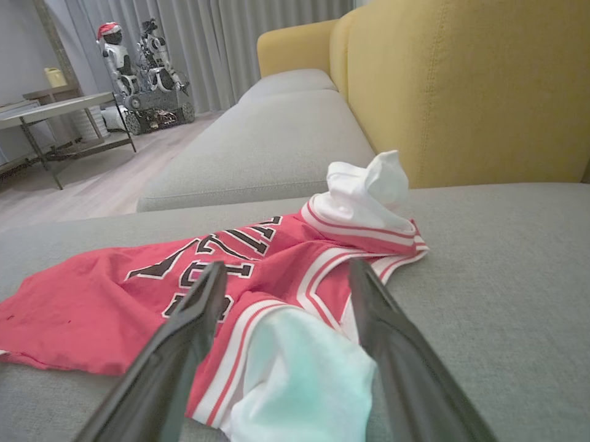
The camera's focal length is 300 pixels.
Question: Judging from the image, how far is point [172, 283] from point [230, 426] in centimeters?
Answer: 12.9 cm.

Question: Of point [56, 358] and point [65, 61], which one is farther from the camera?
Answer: Point [65, 61].

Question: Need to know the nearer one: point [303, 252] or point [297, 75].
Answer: Point [303, 252].

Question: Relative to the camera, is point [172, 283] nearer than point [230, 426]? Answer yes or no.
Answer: No.

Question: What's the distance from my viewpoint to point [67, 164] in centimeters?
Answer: 241.0 cm.

